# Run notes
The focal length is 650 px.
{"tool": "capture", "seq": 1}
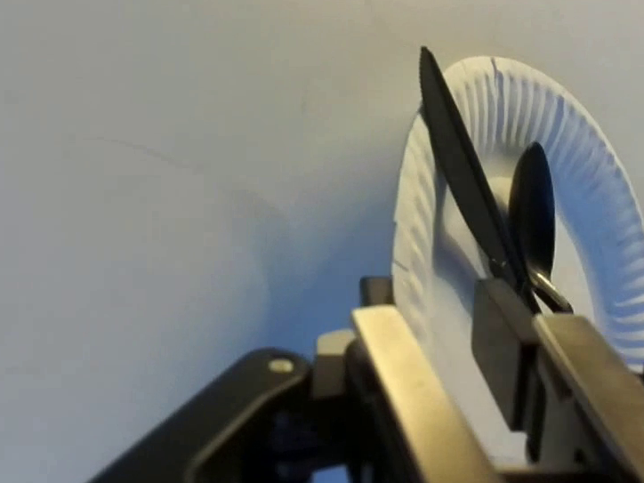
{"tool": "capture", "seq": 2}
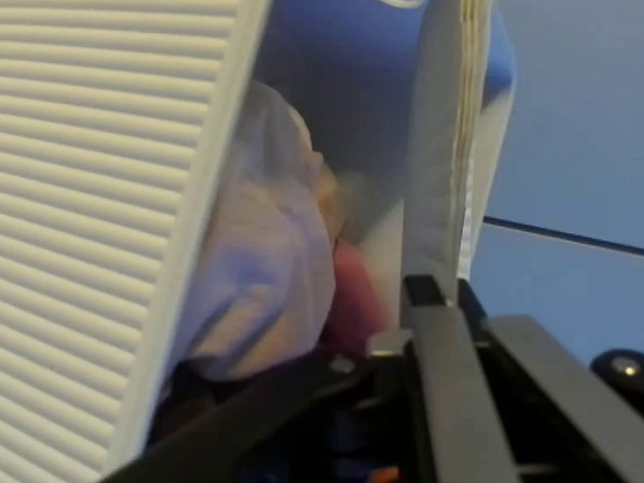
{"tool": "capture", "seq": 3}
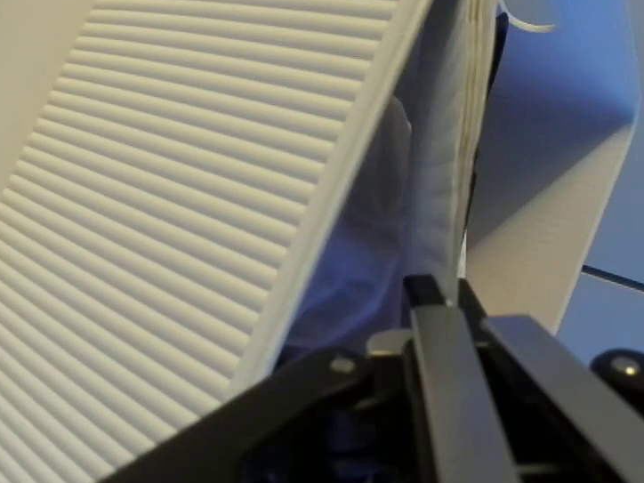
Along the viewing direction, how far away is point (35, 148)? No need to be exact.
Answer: 10 in.
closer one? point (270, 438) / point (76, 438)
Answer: Point (270, 438).
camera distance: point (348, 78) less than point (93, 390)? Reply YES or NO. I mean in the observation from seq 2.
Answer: NO.
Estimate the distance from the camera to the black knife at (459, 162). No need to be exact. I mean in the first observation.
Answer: 8 in.
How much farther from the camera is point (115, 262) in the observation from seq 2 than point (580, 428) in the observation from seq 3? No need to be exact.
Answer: 4 in.
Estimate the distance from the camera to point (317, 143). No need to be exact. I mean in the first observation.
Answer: 8 in.
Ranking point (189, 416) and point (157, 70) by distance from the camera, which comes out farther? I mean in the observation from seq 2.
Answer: Point (189, 416).
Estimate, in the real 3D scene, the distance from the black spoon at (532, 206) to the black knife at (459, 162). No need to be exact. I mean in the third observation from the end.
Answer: 2 in.
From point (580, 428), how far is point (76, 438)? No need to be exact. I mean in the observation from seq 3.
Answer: 6 in.
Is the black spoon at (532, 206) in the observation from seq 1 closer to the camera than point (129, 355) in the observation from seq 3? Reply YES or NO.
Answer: NO.
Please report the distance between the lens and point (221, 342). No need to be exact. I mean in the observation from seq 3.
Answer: 7 in.
